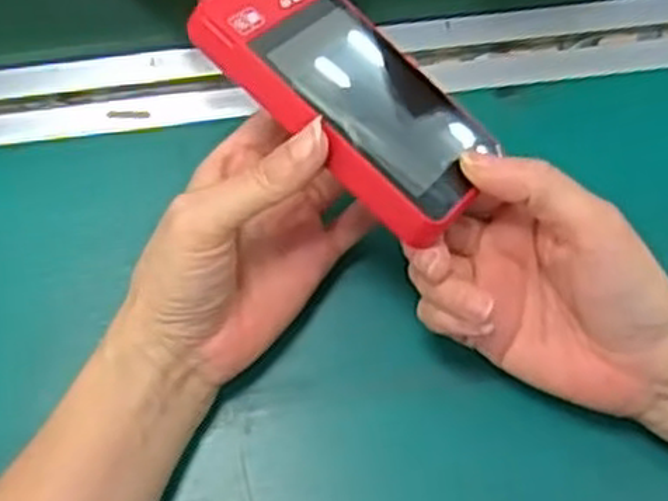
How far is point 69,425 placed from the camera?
35.6 cm

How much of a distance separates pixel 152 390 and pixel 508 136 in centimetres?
20.5

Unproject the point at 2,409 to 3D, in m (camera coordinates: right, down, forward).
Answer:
(-0.152, 0.072, 0.433)

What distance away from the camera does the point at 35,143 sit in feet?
1.494

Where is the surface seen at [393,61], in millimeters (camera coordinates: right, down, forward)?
(23, -73, 376)

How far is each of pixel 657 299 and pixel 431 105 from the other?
110 mm

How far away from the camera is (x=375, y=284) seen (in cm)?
41.7

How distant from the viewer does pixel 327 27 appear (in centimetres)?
36.7

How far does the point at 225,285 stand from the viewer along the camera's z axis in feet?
1.197

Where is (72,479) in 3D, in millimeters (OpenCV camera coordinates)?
(-96, 84, 348)

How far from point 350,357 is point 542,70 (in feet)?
0.564

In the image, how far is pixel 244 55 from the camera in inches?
13.50

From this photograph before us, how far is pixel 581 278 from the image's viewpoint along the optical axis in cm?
35.3

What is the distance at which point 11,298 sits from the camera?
443 millimetres

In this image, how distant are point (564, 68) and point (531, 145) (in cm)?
4.6

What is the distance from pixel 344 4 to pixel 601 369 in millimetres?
172

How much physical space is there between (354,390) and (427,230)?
0.097m

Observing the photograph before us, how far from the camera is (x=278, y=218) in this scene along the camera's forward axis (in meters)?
0.398
